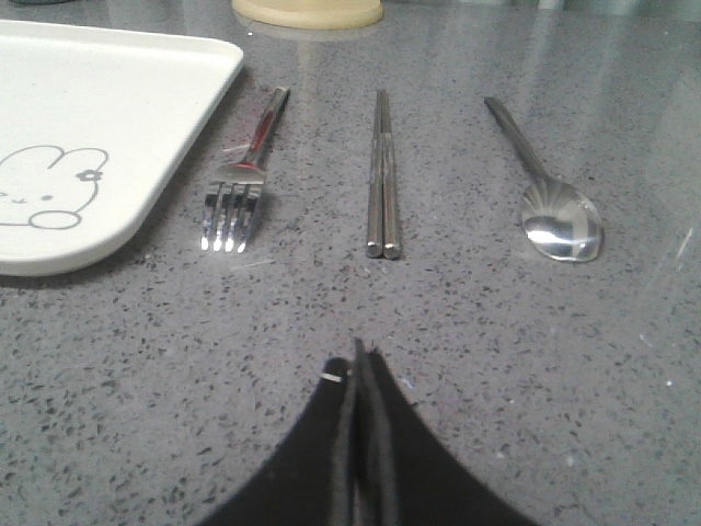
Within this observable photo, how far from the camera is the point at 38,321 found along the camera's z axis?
0.599ft

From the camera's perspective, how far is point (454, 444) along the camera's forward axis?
0.156 m

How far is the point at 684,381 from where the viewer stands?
0.181 meters

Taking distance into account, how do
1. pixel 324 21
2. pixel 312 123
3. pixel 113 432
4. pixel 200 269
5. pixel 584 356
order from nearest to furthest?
pixel 113 432 → pixel 584 356 → pixel 200 269 → pixel 312 123 → pixel 324 21

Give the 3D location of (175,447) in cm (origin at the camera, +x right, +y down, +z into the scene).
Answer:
(-4.7, 5.4, 14.9)

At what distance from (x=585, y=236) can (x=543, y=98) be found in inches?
7.03

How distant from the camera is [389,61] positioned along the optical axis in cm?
43.1

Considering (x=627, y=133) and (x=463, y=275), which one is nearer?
(x=463, y=275)

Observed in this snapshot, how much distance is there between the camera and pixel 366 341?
186mm

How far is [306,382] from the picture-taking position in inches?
6.68

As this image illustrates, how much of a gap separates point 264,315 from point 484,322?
80mm

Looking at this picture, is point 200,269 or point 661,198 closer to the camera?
point 200,269

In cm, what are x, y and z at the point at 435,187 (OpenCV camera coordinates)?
(4.5, -3.2, 27.4)

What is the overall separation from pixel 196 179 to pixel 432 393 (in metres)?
0.159

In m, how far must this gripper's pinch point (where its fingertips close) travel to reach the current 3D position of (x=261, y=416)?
0.053

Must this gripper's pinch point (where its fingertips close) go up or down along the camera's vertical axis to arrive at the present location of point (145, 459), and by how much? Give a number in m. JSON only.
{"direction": "down", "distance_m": 0.024}

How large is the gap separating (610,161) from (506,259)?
130mm

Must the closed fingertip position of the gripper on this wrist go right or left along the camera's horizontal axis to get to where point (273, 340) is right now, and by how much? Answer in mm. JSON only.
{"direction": "left", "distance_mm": 28}

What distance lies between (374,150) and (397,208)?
0.058 metres

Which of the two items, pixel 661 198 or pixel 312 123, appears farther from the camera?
pixel 312 123

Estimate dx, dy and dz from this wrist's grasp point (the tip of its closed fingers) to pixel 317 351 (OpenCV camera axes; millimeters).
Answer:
(-13, 2, 64)

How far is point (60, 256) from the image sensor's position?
18.9cm

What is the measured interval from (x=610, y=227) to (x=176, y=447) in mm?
212

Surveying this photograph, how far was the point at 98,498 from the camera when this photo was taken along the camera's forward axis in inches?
5.37

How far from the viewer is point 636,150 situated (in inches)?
12.84

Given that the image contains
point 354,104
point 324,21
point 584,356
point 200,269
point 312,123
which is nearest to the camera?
point 584,356

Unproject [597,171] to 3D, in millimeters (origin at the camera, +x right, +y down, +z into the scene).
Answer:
(139, -44, 301)
